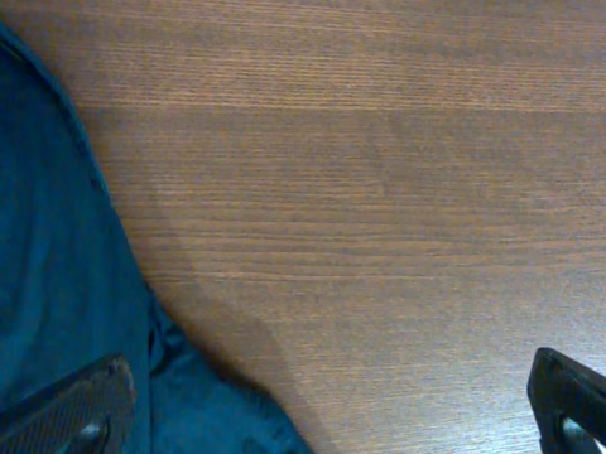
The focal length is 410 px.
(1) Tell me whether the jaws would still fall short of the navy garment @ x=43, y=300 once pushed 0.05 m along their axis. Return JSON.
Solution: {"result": true}
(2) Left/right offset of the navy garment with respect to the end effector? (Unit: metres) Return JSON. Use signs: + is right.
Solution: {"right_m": -0.150}
